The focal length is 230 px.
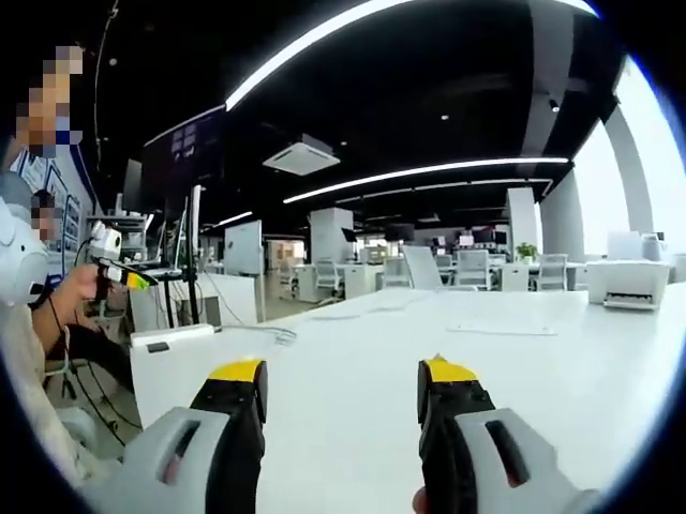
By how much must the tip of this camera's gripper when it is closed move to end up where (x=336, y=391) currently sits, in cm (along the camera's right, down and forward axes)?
(-2.0, 12.2, 14.2)

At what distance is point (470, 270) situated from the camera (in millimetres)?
2705

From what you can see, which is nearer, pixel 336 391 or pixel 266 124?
pixel 336 391

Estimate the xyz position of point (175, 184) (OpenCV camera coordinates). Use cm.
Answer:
(-77.9, -35.7, 79.9)

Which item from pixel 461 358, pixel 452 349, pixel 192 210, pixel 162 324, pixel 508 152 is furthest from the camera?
pixel 508 152

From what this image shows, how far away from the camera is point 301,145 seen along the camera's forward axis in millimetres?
2799

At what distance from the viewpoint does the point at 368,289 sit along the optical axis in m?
3.822

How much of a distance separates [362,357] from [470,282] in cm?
284.0

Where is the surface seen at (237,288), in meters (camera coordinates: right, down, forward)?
(-0.969, 0.256, 1.927)

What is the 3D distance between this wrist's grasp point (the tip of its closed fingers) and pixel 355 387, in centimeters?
19.5

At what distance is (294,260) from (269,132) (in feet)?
9.288

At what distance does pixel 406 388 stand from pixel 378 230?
497.8 cm

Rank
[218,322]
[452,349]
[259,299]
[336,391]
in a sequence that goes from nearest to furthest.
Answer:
[336,391] < [452,349] < [218,322] < [259,299]

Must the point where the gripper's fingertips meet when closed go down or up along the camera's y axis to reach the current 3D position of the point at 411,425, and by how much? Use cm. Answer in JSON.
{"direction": "down", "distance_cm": 12.0}

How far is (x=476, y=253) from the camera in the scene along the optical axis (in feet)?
8.706

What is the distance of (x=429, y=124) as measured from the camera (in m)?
2.529

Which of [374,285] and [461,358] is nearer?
[461,358]

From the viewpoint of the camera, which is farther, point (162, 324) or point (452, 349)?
point (162, 324)

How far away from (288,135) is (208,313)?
260.0cm

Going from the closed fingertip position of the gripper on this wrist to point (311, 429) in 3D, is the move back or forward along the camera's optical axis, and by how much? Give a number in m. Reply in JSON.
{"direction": "forward", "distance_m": 0.058}

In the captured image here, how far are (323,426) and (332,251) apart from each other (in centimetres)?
461.9

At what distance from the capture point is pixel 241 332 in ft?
1.644

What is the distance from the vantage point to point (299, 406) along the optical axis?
0.757 feet

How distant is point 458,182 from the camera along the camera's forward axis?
4.245 m

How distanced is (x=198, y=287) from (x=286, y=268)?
3.181 meters

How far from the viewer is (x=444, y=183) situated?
14.141ft

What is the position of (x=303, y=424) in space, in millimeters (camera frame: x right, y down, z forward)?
(-41, 177, 195)
